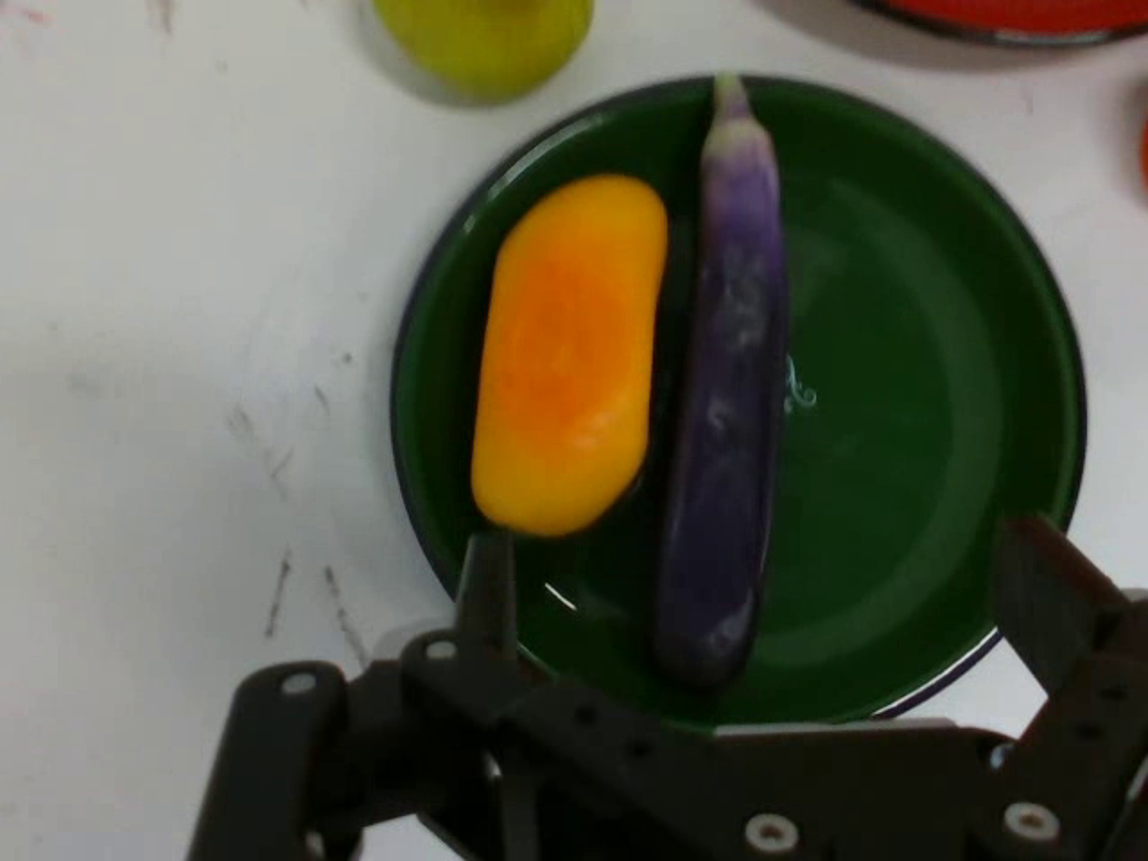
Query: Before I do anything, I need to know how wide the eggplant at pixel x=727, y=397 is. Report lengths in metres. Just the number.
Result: 0.030
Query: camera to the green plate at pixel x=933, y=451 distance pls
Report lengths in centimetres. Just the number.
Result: 36.7
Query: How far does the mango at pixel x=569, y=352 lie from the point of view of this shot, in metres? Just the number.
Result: 0.334
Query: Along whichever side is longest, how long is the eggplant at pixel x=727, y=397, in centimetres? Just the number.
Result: 17.9
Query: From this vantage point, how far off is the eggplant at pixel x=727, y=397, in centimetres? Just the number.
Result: 33.5
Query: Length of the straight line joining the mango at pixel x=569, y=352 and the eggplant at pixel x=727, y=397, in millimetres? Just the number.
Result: 51
